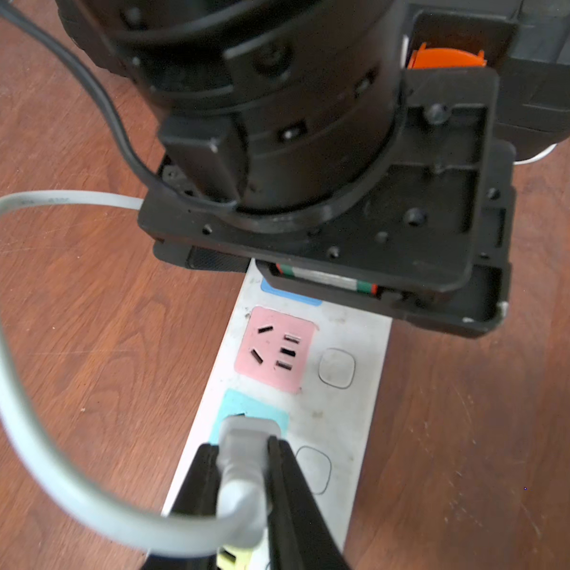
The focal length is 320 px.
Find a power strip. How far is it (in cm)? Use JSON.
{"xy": [347, 419], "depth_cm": 15.8}
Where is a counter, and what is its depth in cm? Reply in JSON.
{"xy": [546, 394], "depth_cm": 15.9}
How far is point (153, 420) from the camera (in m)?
0.19
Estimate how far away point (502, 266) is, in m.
0.07
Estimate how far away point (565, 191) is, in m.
0.19
